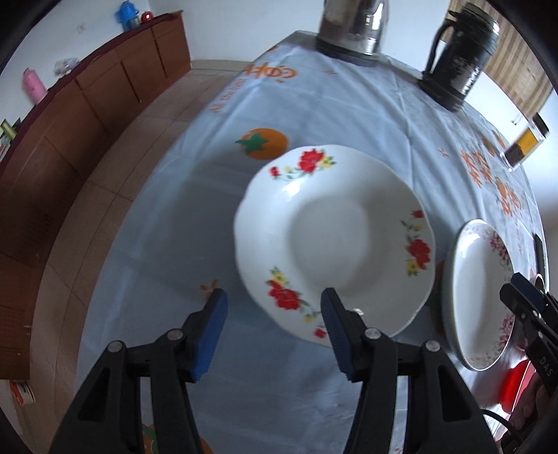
Compare the depth of the red-flowered plate near <331, 240> and point <390, 326>. Which is farther? Reply in plain English. Between the red-flowered plate near <331, 240> and point <390, 326>, the object deeper in the scene is the red-flowered plate near <331, 240>.
Of the two, point <373, 121> and point <266, 253>, which one is farther back? Reply in plain English. Measured from the camera, the farther of point <373, 121> and point <266, 253> is point <373, 121>.
If you measured from the camera, how much farther would point <99, 222> be than point <220, 384>? Reply in plain English. The depth offset of point <99, 222> relative to point <220, 384> is 90.3 cm.
Please tell me the depth of point <121, 262> as seen from the camera. Reply in plain English. From the viewpoint of this photo, point <121, 262> is 17.2 cm away.
depth of point <408, 275>
Reply in plain English. From where the picture was taken, point <408, 275> is about 15.9 cm away.
